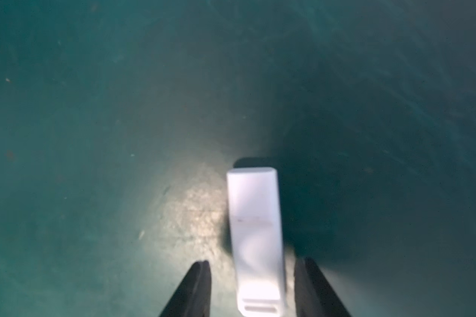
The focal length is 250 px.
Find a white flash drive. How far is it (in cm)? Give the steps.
Position in the image: (253, 193)
Edges: (232, 245), (282, 241)
Size in pixels = sqrt((282 - 232)^2 + (245 - 241)^2) = 50 px
Actual size: about 1.9 cm
Depth = focal length * actual size / size in pixels = 250 * 1.9 / 50 = 9.5 cm
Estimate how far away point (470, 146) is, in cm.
8.6
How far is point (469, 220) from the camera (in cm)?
8.9
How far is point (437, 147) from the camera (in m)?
0.088
